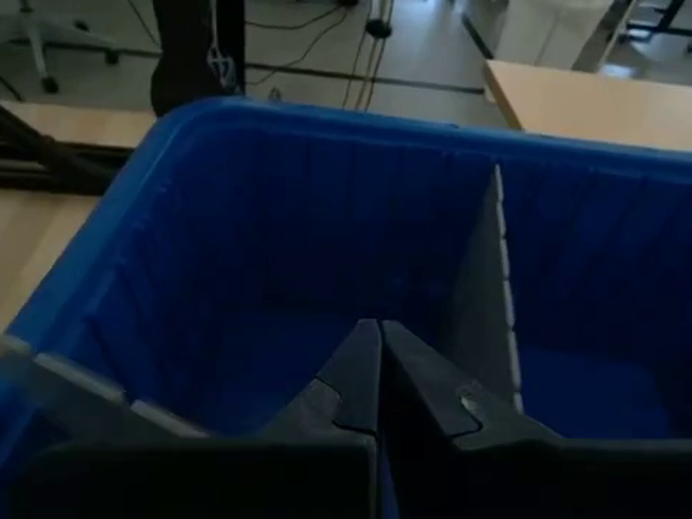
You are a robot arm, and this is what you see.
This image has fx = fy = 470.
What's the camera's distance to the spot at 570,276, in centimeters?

Approximately 29cm.

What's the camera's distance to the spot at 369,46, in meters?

Approximately 2.65m.

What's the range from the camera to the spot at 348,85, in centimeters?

Approximately 230cm.

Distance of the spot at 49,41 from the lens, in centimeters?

Approximately 214cm.

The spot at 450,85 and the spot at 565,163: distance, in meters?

Approximately 2.42m.

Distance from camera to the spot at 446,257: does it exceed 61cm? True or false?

False.

